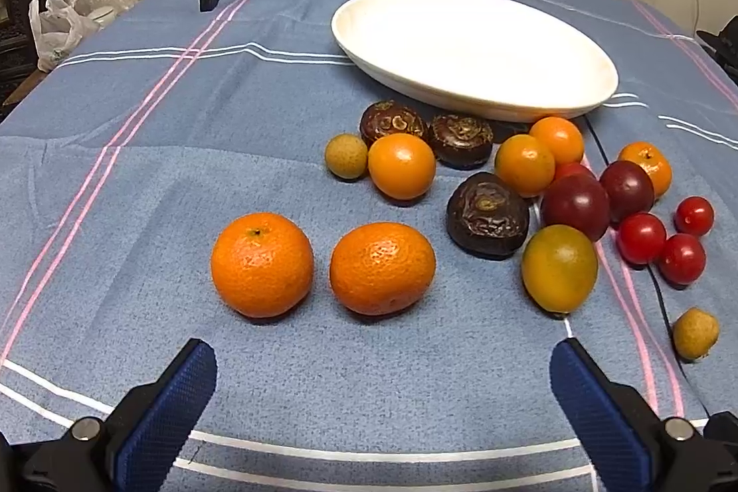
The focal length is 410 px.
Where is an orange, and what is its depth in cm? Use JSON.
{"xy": [260, 258], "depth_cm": 15.6}
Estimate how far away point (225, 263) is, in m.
0.156
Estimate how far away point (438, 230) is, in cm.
21.5
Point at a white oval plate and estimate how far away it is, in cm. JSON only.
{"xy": [452, 48], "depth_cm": 35.3}
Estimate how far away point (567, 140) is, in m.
0.235
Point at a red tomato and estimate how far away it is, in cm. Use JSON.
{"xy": [640, 234], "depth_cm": 19.9}
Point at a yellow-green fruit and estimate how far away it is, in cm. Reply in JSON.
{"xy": [345, 153], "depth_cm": 22.4}
